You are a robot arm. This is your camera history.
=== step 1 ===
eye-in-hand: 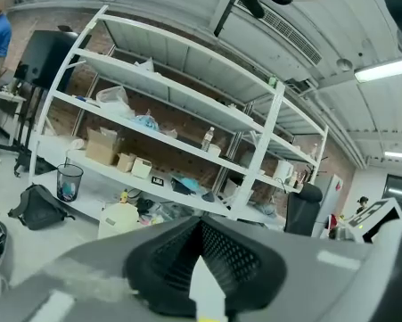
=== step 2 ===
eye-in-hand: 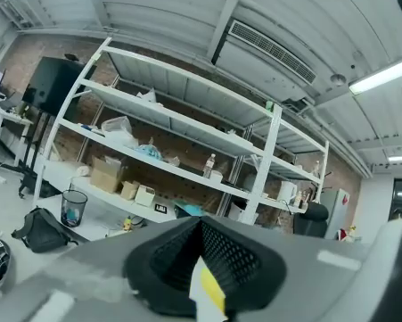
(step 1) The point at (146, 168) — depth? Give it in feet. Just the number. 3.4
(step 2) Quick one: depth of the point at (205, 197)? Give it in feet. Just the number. 5.5
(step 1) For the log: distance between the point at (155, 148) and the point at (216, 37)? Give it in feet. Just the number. 5.3
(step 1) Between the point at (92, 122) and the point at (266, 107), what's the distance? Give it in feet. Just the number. 7.0
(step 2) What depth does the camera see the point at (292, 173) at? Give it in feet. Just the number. 5.1
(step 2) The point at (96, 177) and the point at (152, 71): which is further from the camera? point at (152, 71)
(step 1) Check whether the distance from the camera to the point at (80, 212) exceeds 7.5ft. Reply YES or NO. NO
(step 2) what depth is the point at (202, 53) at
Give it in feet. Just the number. 5.6
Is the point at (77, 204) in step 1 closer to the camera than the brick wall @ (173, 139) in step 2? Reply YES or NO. YES
